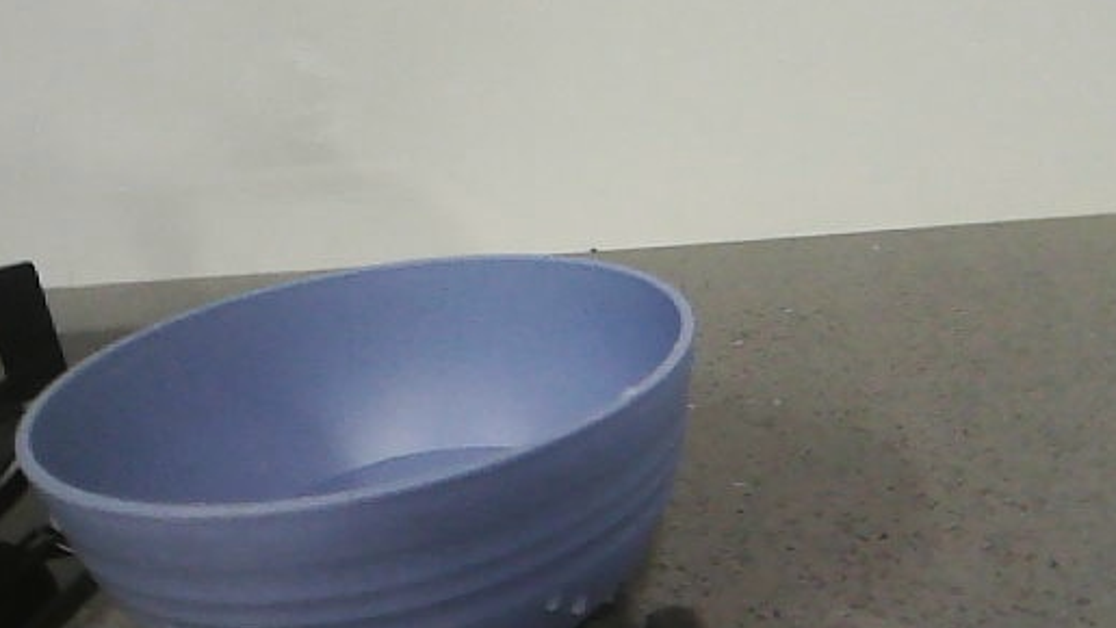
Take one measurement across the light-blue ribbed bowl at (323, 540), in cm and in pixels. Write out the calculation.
Physical size ~ 11.9 cm
Edge pixels: (67, 537), (681, 435)
Size in the image = sqrt((681 - 67)**2 + (537 - 435)**2) = 622 px
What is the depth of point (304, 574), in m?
0.185
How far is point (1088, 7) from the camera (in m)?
0.510
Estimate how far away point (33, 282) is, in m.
0.389
